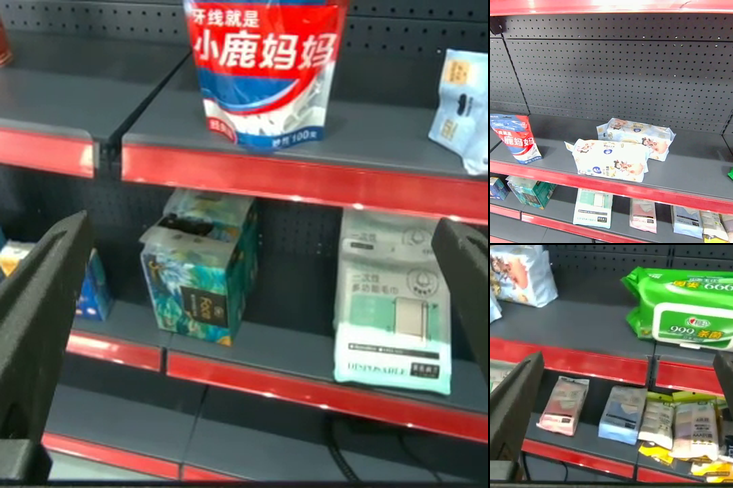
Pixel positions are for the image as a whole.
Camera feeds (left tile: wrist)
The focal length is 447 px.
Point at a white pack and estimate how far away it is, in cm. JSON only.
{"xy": [394, 319], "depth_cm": 67.7}
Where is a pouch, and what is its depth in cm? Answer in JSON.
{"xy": [266, 68], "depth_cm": 40.4}
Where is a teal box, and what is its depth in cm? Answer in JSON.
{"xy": [199, 265], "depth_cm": 60.8}
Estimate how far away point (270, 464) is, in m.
0.91
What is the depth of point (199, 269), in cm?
61.1
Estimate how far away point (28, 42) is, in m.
0.66
